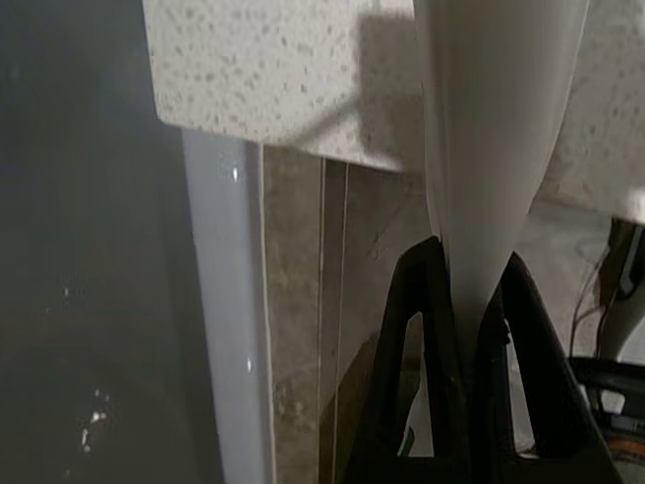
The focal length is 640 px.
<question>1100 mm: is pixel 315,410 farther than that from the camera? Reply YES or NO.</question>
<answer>NO.</answer>
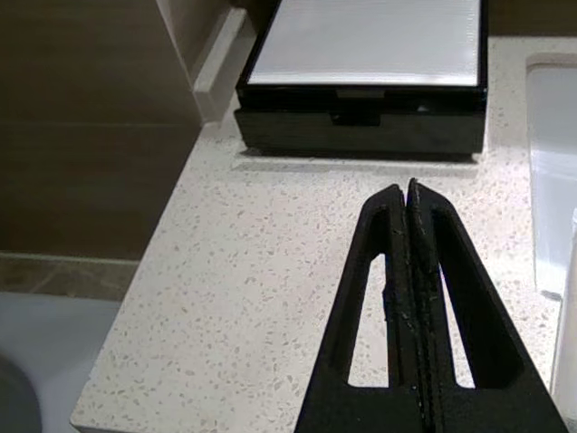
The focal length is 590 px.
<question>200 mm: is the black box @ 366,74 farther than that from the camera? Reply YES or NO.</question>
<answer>YES.</answer>
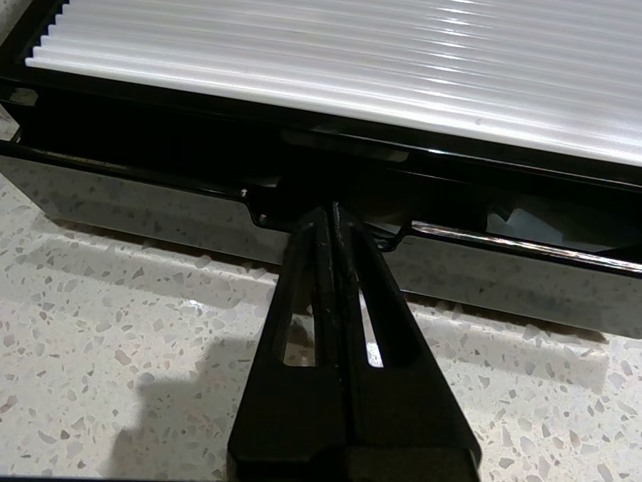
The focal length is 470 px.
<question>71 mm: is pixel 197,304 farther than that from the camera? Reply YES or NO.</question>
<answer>YES.</answer>
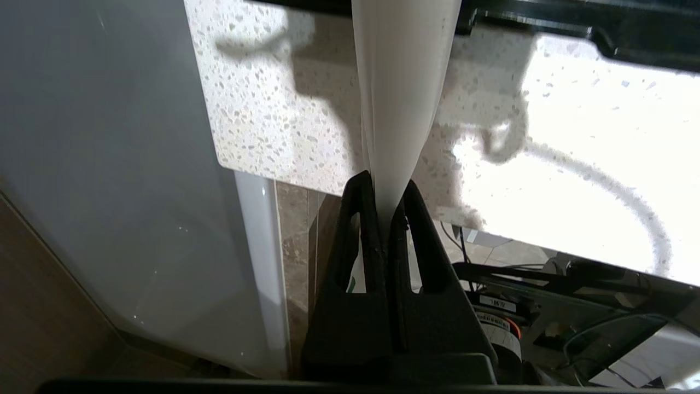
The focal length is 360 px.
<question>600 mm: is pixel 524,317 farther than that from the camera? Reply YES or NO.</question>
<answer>NO.</answer>
